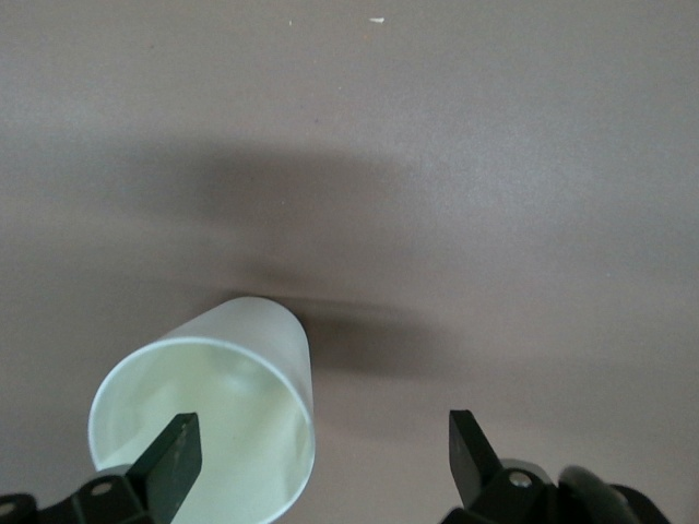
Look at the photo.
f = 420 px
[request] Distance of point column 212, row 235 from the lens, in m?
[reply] Roughly 0.21 meters
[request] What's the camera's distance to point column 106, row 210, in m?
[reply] Roughly 0.21 meters
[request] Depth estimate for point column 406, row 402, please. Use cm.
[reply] Roughly 22 centimeters
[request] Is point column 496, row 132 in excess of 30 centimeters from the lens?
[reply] No
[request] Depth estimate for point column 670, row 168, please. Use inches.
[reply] Roughly 8 inches
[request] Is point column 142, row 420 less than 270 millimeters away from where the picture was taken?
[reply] Yes
